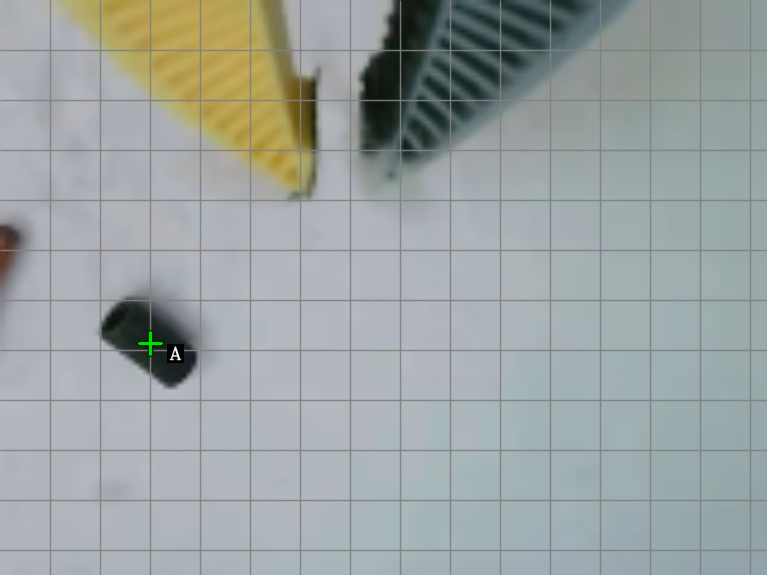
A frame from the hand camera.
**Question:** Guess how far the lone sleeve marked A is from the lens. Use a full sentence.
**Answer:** Relative to the camera, the lone sleeve marked A sits at a depth of 281 millimetres.

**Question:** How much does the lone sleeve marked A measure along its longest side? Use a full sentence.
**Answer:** The span of the lone sleeve marked A along its longest direction is 39 millimetres.

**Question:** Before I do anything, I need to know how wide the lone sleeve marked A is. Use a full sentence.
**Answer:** The lone sleeve marked A has a width of 20 millimetres.

